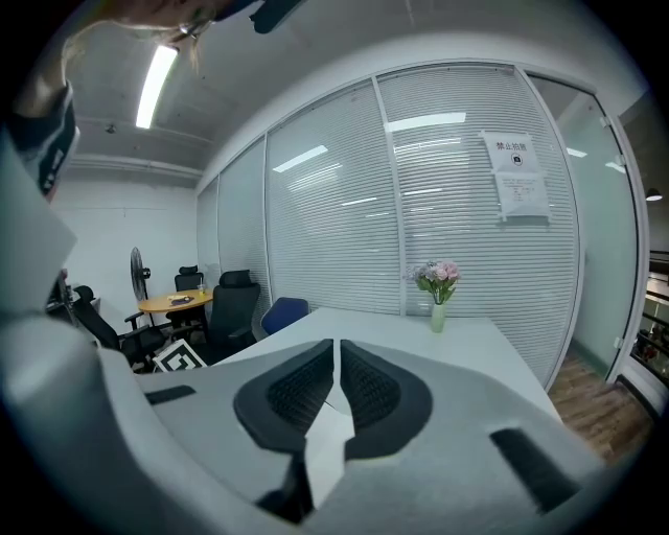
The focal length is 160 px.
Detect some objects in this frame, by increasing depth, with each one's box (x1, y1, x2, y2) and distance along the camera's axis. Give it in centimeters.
blue chair: [261, 297, 309, 335], 106.3 cm
black office chair: [174, 283, 260, 366], 126.2 cm

